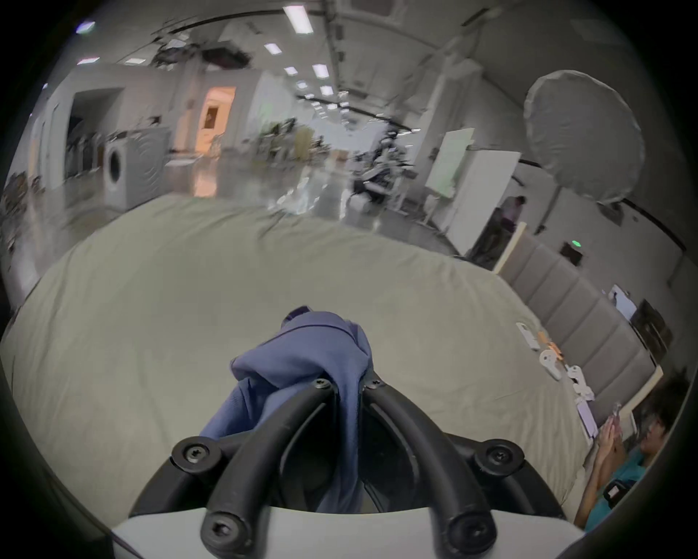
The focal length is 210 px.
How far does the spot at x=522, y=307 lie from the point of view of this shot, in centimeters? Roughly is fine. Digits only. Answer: 85
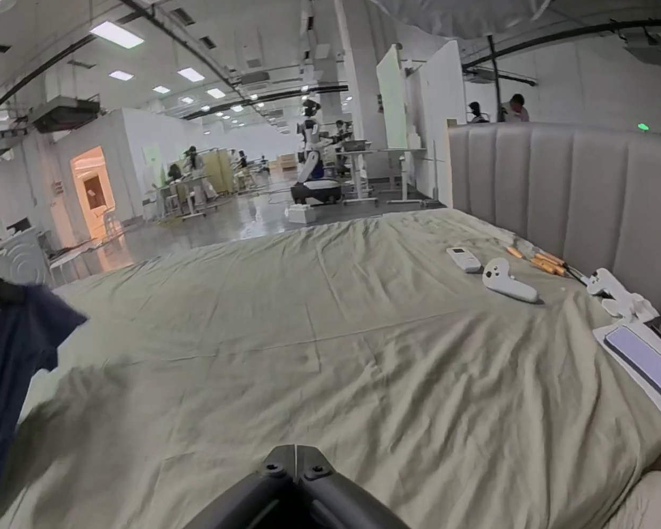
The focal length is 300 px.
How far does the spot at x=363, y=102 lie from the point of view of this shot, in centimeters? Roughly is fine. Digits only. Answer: 539
